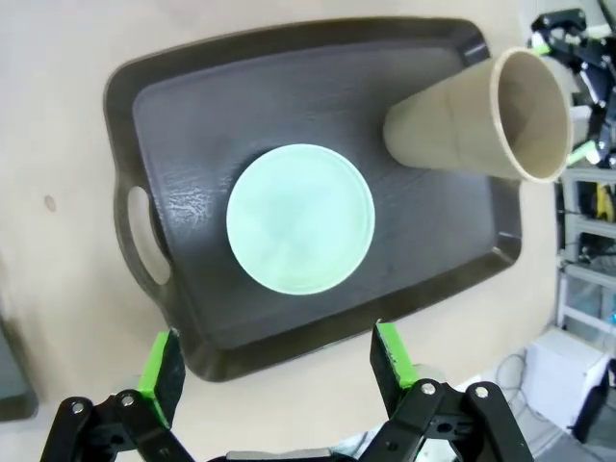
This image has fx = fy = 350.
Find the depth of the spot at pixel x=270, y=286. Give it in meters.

About 0.257 m.

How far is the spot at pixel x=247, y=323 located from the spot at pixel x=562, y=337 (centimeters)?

About 212.9 cm.

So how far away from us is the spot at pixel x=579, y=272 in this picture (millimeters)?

About 1499 mm.

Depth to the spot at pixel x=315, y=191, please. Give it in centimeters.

About 26.4 cm.

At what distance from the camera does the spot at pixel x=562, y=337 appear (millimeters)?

About 1614 mm.

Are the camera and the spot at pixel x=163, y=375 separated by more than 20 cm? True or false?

False.

